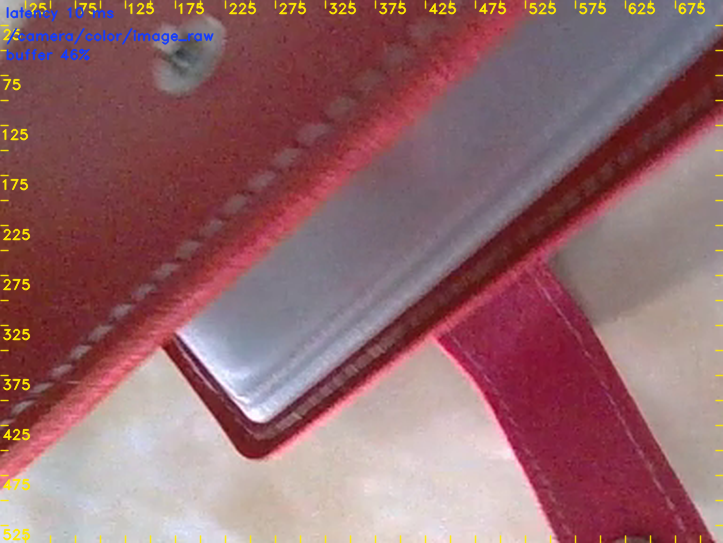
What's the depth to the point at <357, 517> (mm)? 152 mm
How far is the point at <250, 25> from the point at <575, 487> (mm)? 74 mm
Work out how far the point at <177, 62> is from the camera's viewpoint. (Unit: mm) 80 mm
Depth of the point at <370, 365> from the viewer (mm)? 114 mm
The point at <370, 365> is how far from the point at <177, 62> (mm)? 54 mm
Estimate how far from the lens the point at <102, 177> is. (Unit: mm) 80 mm
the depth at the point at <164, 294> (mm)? 65 mm
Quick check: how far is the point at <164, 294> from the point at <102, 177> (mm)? 21 mm
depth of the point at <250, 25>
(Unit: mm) 74 mm
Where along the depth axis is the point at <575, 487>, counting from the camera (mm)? 103 mm
